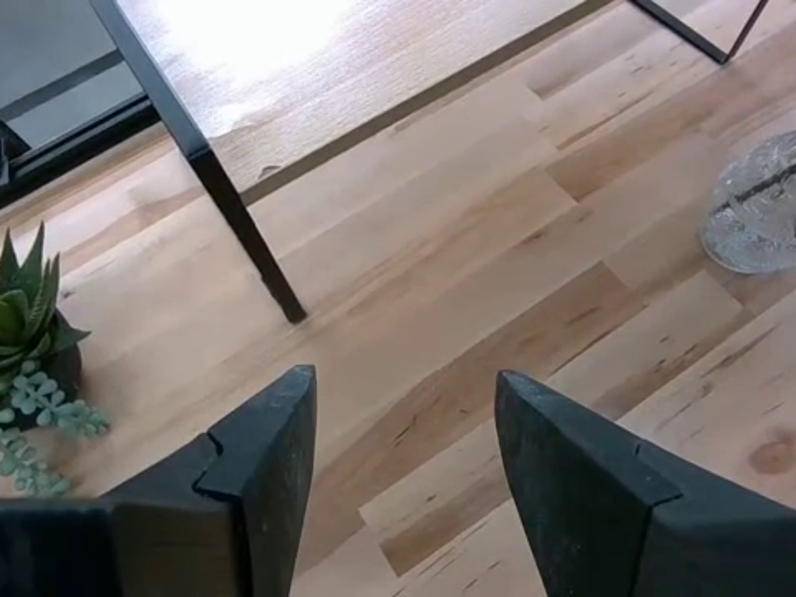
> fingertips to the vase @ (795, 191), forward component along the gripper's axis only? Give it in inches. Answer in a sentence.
Along where the gripper points, the separation between its tips and the vase @ (795, 191) is 8.2 inches.
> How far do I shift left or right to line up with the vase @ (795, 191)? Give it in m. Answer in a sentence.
The left/right gap between the gripper fingers and the vase @ (795, 191) measures 0.232 metres right.
